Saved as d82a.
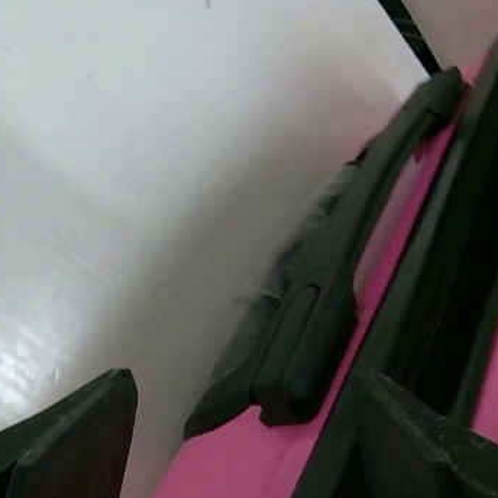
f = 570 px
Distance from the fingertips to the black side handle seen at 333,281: 5.8 cm.
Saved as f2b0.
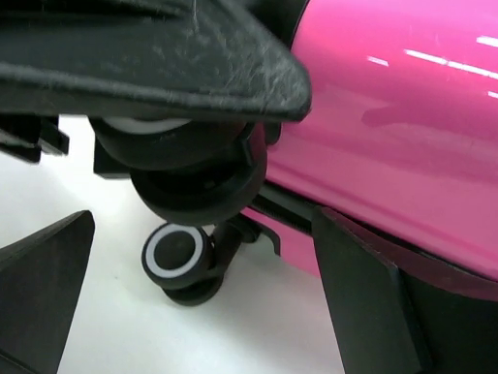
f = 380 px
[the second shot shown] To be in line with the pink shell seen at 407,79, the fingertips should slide 7.3 cm right.
